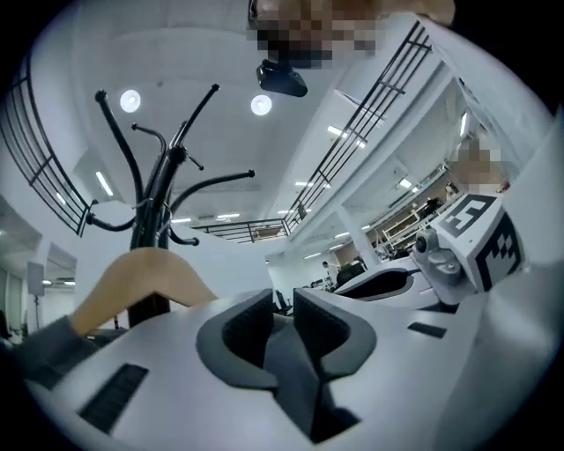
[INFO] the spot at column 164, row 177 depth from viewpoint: 0.21 m
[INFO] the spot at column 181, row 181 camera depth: 4.16 m
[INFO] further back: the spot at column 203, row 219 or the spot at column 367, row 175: the spot at column 203, row 219
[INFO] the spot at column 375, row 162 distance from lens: 2.16 m
